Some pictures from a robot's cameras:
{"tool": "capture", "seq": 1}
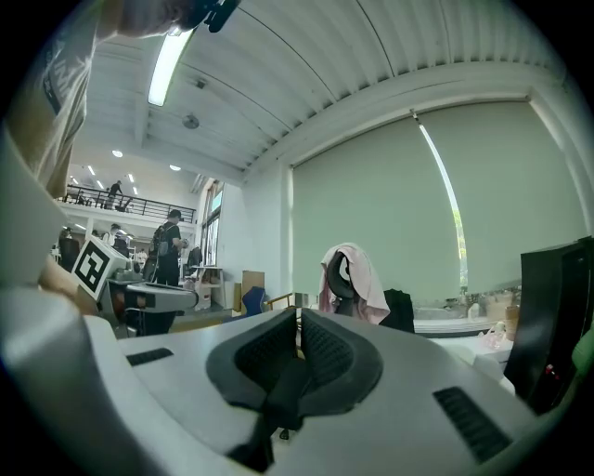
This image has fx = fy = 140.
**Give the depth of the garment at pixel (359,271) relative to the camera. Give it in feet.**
Around 1.6 ft

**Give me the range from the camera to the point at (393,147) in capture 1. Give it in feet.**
Around 3.7 ft

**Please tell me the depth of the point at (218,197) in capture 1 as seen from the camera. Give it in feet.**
Around 15.5 ft

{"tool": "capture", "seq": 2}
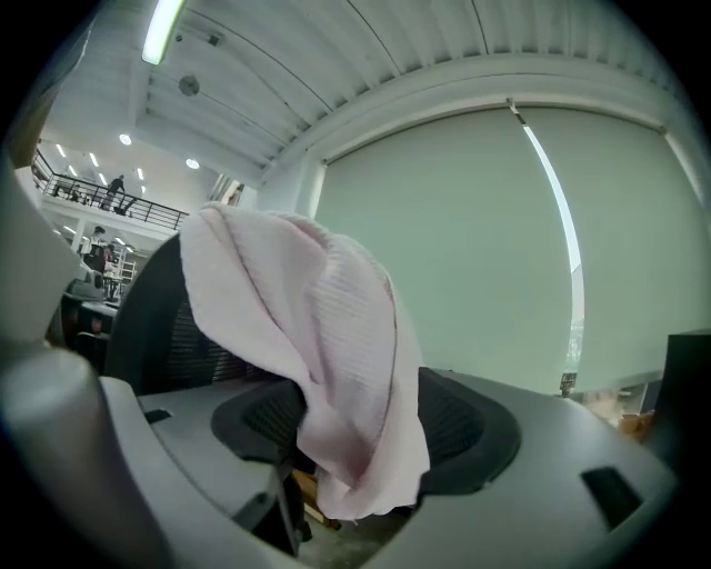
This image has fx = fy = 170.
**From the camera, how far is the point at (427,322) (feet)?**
Around 2.7 ft

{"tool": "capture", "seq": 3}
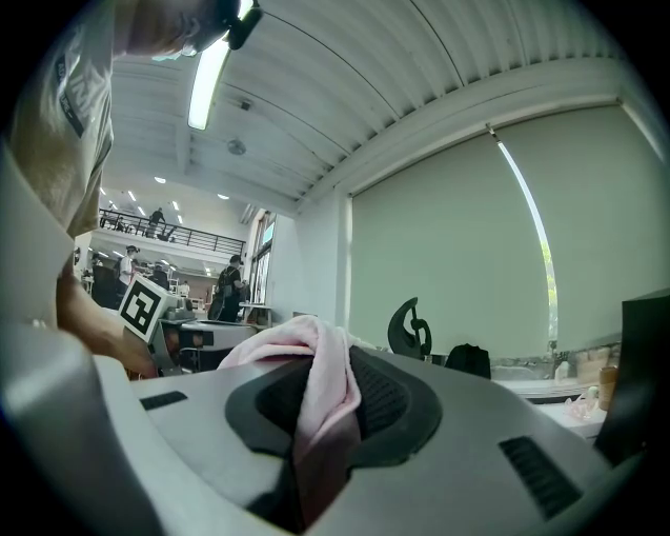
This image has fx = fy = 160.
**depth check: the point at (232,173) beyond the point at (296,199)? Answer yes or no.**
No

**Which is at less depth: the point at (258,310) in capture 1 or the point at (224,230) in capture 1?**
The point at (258,310) in capture 1

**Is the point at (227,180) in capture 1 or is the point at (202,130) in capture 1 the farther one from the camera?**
The point at (227,180) in capture 1

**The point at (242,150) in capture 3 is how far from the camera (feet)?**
Around 4.1 ft

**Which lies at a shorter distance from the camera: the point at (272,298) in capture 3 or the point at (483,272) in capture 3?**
The point at (483,272) in capture 3

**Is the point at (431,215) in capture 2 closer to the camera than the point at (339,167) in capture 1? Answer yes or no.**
Yes

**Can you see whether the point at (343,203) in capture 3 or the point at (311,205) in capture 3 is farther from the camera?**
The point at (311,205) in capture 3

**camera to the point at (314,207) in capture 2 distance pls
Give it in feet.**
Around 4.9 ft

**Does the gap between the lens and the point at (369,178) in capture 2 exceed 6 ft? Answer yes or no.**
No

